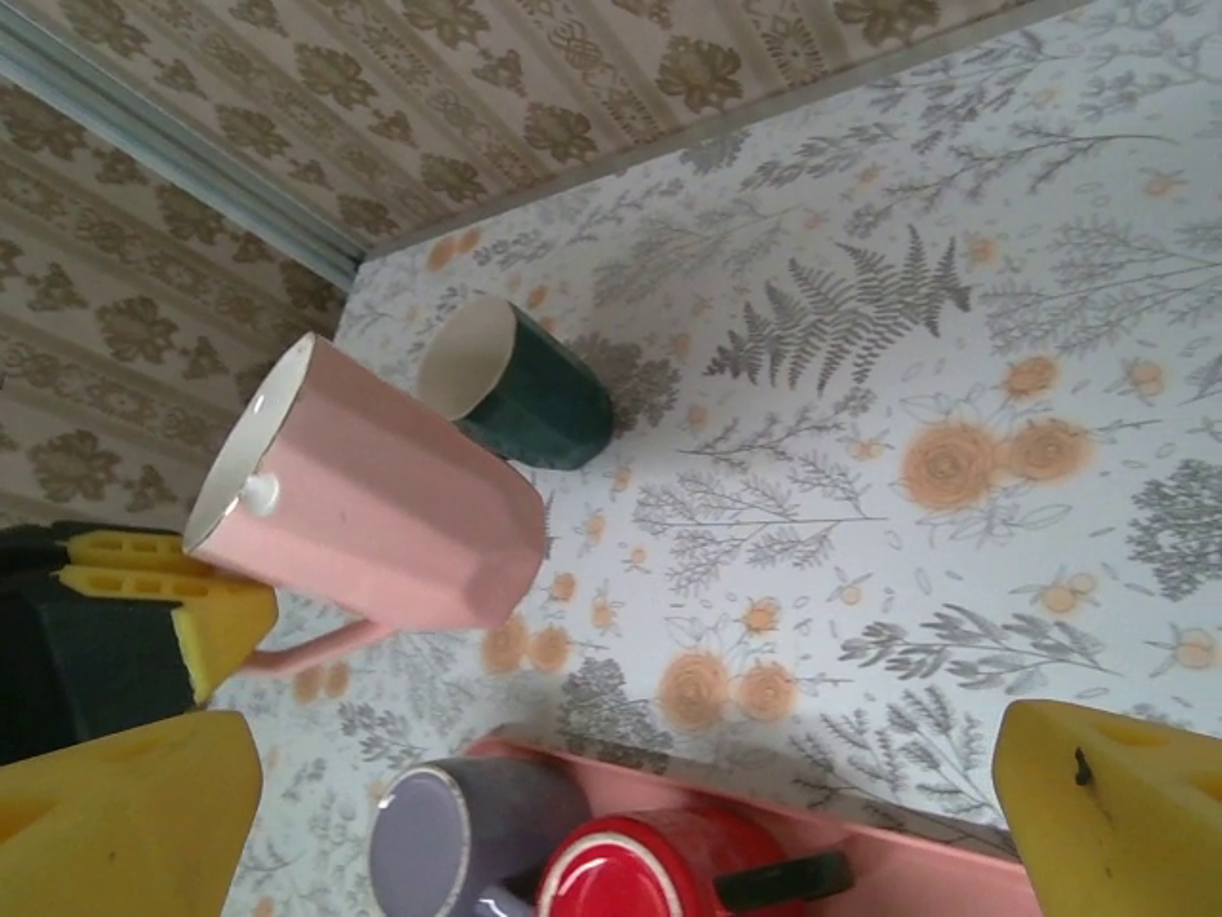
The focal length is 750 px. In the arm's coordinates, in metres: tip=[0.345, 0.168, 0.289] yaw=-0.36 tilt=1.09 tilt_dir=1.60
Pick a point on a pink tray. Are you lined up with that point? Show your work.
Pink tray: pixel (909, 877)
Spot straight below the gripper: (1038, 831)
Gap right in the image ≈ -0.052 m
Gap up in the image ≈ -0.015 m
Image right, in the arm's axes = (cos(yaw), sin(yaw)) = (cos(-0.36), sin(-0.36)) = (0.936, -0.352)
Image up, in the arm's axes = (-sin(yaw), cos(yaw)) = (0.352, 0.936)
Move = gap right × image right + gap up × image up = -0.052 × (0.936, -0.352) + (-0.015) × (0.352, 0.936) = (-0.054, 0.004) m
New position = tip + move = (0.345, 0.168) + (-0.054, 0.004) = (0.291, 0.172) m
Length of the move = √((-0.054)² + 0.004²) = 0.054 m
Lined up (within 0.02 m)? 0.054 ≥ 0.02, so no
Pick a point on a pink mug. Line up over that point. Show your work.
Pink mug: pixel (346, 495)
Spot straight below the gripper: (1038, 831)
Gap right in the image ≈ -0.130 m
Gap up in the image ≈ 0.091 m
Image right, in the arm's axes = (cos(yaw), sin(yaw)) = (cos(-0.36), sin(-0.36)) = (0.936, -0.352)
Image up, in the arm's axes = (-sin(yaw), cos(yaw)) = (0.352, 0.936)
Move = gap right × image right + gap up × image up = -0.130 × (0.936, -0.352) + 0.091 × (0.352, 0.936) = (-0.090, 0.131) m
New position = tip + move = (0.345, 0.168) + (-0.090, 0.131) = (0.255, 0.299) m
Length of the move = √((-0.090)² + 0.131²) = 0.159 m
Lined up before the move (within 0.02 m)? 0.159 ≥ 0.02, so no
